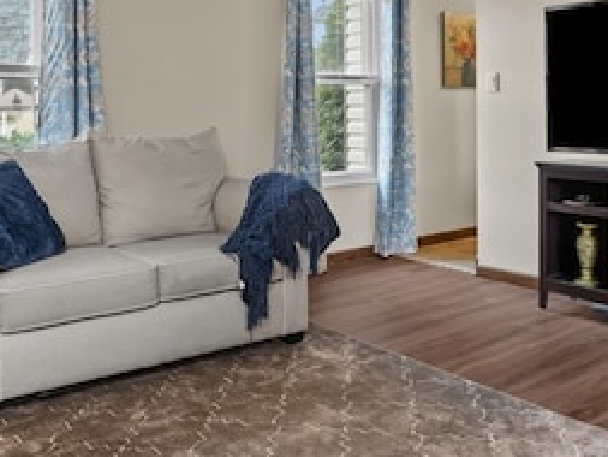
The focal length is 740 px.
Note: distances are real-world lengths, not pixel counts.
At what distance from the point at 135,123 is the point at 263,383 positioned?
1.89 m

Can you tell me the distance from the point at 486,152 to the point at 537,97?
1.72ft

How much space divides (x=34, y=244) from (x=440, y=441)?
68.6 inches

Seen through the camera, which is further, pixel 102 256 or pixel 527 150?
pixel 527 150

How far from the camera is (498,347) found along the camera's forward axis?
3461 mm

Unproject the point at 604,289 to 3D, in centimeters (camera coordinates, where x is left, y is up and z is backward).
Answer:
(-152, -30, -378)

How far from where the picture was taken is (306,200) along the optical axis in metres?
3.34

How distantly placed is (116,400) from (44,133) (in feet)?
5.50

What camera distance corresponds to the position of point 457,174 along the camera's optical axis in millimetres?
5968

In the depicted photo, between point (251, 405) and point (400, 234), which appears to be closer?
point (251, 405)

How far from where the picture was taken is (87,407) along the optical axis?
2.87 meters

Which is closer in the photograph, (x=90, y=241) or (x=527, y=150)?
(x=90, y=241)

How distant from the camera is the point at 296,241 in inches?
131

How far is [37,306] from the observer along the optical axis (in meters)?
2.81

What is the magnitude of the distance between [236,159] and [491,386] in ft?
7.69

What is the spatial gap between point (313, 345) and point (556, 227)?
1508 mm

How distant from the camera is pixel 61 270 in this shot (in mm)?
2930

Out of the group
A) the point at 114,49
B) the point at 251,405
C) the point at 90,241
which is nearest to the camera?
the point at 251,405

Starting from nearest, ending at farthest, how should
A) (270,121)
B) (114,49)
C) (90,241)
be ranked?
1. (90,241)
2. (114,49)
3. (270,121)

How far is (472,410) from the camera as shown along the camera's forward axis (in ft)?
9.14

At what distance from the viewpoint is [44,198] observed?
3.30 m

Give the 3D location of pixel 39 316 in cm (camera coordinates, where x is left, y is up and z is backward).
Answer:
(98, -31, -282)

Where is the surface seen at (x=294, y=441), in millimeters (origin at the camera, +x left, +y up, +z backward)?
(30, -684, -2554)
